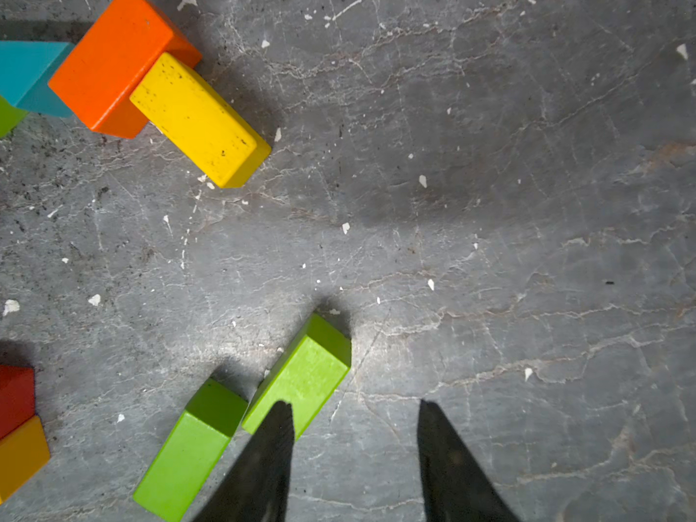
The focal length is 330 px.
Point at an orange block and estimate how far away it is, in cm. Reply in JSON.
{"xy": [133, 34], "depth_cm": 15.1}
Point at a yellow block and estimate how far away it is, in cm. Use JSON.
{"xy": [175, 99], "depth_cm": 15.6}
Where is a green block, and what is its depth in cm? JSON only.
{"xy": [195, 445], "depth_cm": 17.6}
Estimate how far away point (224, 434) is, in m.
0.176
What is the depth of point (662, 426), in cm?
20.6
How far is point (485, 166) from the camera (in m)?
0.187
